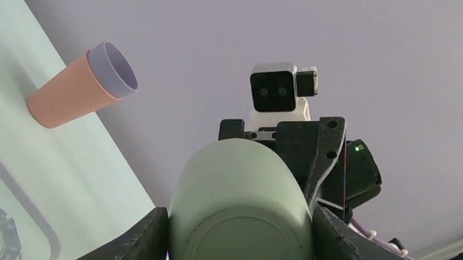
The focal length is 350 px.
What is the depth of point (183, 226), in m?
0.128
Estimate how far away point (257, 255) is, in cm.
12.8
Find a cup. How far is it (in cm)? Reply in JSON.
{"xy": [94, 82], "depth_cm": 51.8}
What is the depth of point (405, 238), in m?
0.903
